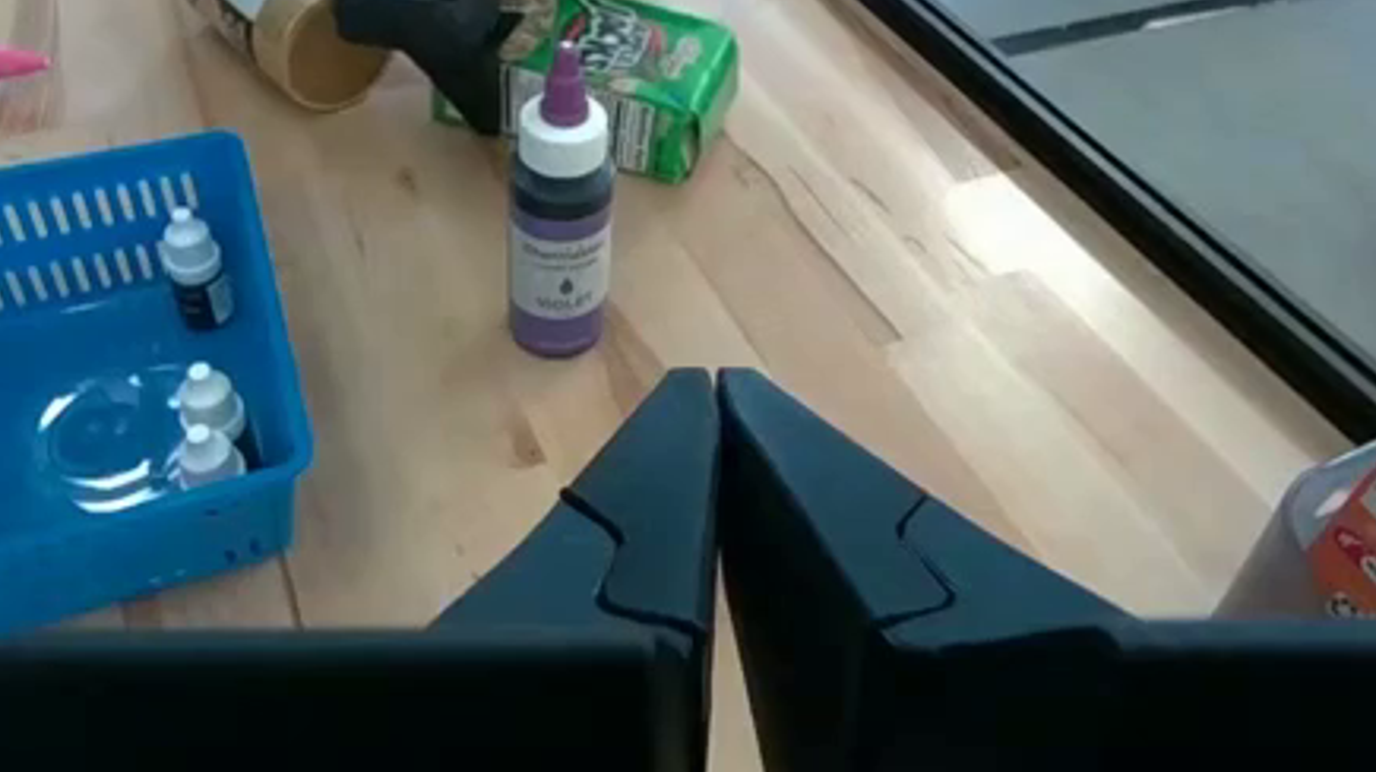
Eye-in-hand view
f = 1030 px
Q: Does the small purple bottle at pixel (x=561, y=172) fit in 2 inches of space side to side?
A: Yep
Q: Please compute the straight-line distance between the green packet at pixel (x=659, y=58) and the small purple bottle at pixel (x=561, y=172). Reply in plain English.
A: The 3D distance between the green packet at pixel (x=659, y=58) and the small purple bottle at pixel (x=561, y=172) comes to 5.8 inches.
